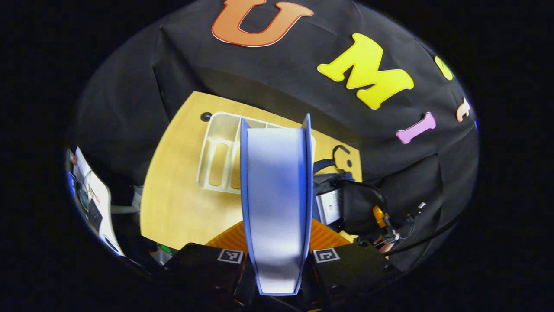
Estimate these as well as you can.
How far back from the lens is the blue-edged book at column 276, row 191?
86 millimeters
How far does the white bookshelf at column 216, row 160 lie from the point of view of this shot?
472 millimeters
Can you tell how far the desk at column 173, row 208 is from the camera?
347 millimeters
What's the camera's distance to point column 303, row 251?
77 millimeters
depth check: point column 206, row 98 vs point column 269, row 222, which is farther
point column 206, row 98
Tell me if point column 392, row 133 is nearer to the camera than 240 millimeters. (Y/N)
N
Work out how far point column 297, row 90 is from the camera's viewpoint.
483 millimeters
